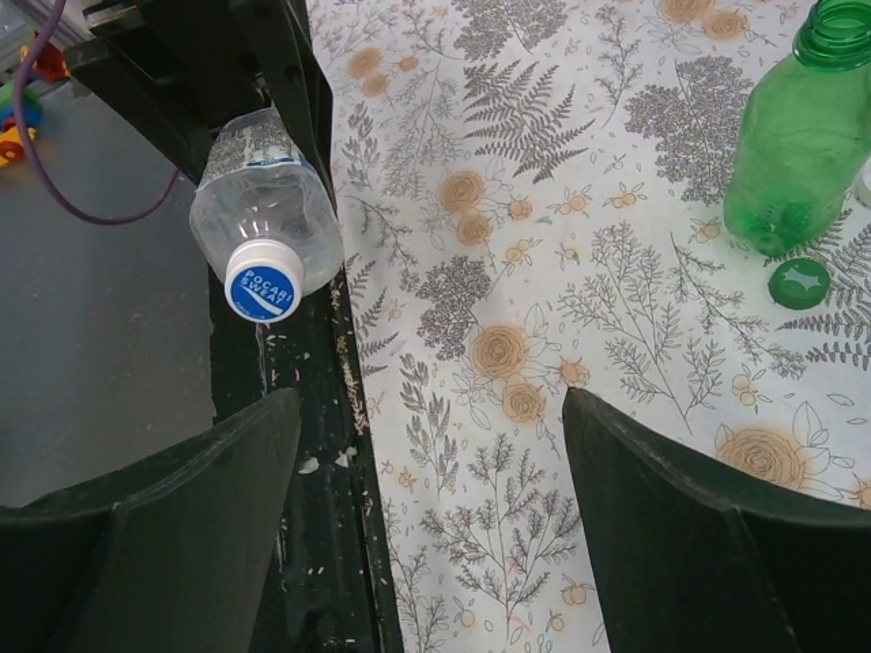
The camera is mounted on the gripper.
If the white cap at (264, 271) were stacked directly on top of the green bottle at (806, 128), which way would the white cap at (264, 271) have to shift sideways in the image: right or left? Answer: right
If the picture stays fixed, which way must the frame move to put the white cap at (264, 271) in the centre, left or right? Answer: left
Which side of the gripper, from the camera's view, would an incorrect description put the green bottle at (806, 128) on, right or left? Answer: left
If the camera faces along -z, as in OpenGL, which would have the smaller z coordinate, the green cap at (799, 285) or the white cap at (264, 271)? Answer: the green cap
If the items were listed from top to bottom as they appear in the image, would the white cap at (264, 271) come before the green bottle at (806, 128)? Answer: no
